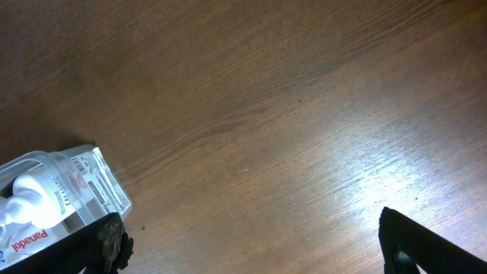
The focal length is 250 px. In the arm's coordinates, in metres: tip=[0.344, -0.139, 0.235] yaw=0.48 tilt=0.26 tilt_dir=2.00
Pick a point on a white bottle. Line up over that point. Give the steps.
White bottle: at (39, 205)
Spot straight below the gripper: (239, 132)
Gap right in the picture ≈ -0.200 m
Gap up in the picture ≈ -0.060 m
Picture right, in the arm's axes = (cos(yaw), sin(yaw)) = (cos(0.48), sin(0.48)) = (0.887, 0.462)
Picture up, in the arm's axes = (-sin(yaw), cos(yaw)) = (-0.462, 0.887)
Move = gap right · picture right + gap up · picture up = -0.200 · (0.887, 0.462) + (-0.060) · (-0.462, 0.887) = (-0.150, -0.146) m
New position = tip + move = (0.344, -0.139) + (-0.150, -0.146) = (0.194, -0.285) m
Distance to move = √((-0.150)² + (-0.146)²) = 0.209 m
Lined up already (within 0.02 m)? 0.209 ≥ 0.02, so no
